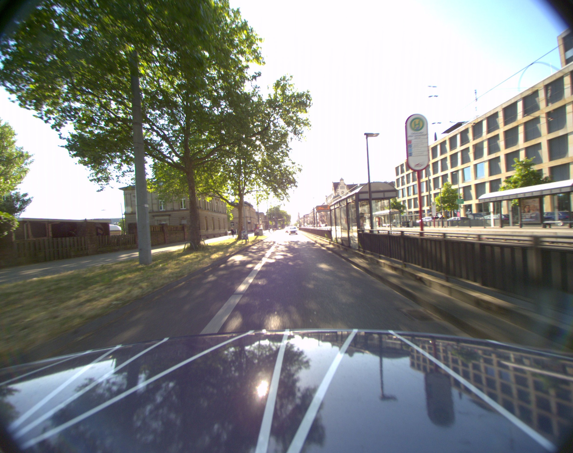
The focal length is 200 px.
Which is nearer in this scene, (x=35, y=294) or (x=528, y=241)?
(x=35, y=294)

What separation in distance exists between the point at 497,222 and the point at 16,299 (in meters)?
28.0

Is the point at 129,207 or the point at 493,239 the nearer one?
the point at 493,239

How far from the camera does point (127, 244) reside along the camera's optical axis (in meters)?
18.8

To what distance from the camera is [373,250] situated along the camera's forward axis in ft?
23.5

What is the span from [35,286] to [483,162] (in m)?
55.3

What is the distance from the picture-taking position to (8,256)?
10828 mm

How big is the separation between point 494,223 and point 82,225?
33469mm

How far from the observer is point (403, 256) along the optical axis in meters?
5.21

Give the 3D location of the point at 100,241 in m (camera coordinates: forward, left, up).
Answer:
(16.13, 14.99, -1.02)

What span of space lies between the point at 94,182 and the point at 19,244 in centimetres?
552

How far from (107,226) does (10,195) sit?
10.9 meters

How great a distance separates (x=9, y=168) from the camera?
18.9m

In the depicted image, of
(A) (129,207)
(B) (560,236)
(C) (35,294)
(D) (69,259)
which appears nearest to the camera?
(C) (35,294)

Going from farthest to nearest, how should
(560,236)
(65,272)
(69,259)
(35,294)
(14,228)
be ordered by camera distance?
(69,259)
(14,228)
(560,236)
(65,272)
(35,294)

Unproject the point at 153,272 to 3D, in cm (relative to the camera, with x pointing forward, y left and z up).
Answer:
(780, 519, -169)

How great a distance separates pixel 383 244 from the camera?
6323mm

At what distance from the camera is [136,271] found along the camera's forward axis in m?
8.29

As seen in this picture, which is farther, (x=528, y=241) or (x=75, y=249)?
(x=75, y=249)

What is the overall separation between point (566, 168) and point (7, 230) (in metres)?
53.9

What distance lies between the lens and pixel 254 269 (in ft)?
26.4

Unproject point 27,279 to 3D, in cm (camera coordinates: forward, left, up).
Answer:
(812, 1051, -205)

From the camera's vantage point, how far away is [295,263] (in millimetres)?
9015
